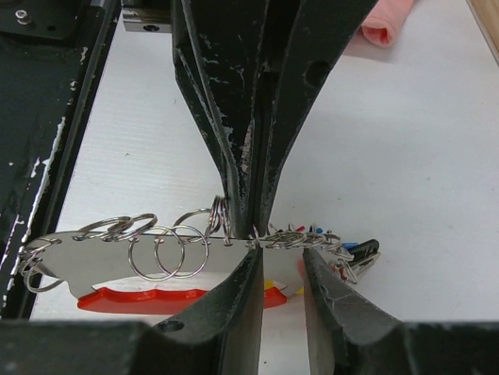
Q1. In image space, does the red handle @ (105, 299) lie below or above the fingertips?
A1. below

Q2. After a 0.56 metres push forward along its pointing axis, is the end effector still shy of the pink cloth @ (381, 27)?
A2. no

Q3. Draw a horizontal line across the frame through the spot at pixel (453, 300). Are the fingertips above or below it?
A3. above

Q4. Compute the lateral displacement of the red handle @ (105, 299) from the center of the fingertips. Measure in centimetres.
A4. left: 8.2

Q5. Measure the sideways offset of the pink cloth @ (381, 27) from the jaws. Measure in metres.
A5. right: 0.088

